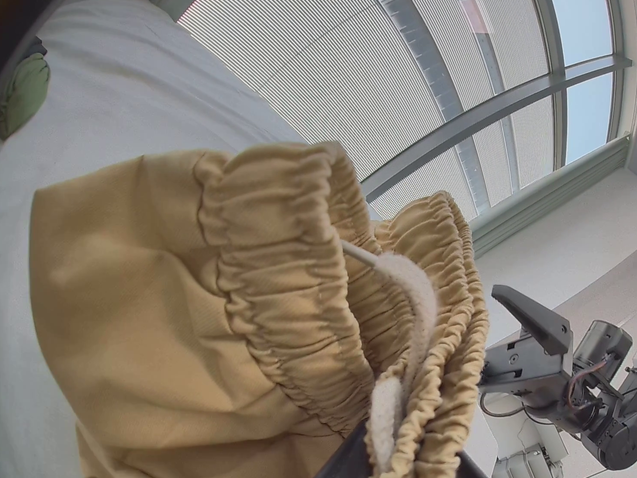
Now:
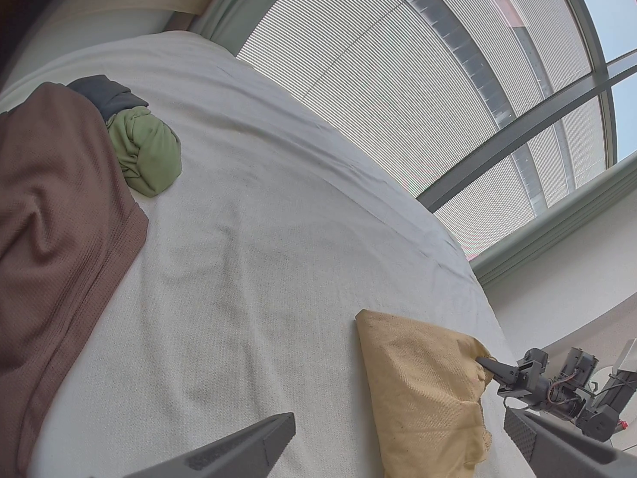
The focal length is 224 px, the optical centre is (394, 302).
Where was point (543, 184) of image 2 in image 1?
[486, 181]
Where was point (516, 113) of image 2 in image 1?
[464, 108]
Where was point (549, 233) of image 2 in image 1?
[491, 233]
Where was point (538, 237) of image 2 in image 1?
[480, 236]
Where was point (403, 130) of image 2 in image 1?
[341, 111]
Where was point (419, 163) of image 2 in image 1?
[356, 148]
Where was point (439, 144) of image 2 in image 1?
[379, 130]
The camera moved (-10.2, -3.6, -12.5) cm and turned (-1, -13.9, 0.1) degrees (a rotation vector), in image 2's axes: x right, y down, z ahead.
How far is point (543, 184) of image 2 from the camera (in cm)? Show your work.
Match in image 1: (486, 181)
Lens distortion: too large to triangulate
Estimated depth ~ 138.8 cm
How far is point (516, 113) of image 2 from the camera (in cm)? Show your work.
Match in image 1: (464, 108)
Lens distortion: too large to triangulate
Estimated depth ~ 103.5 cm
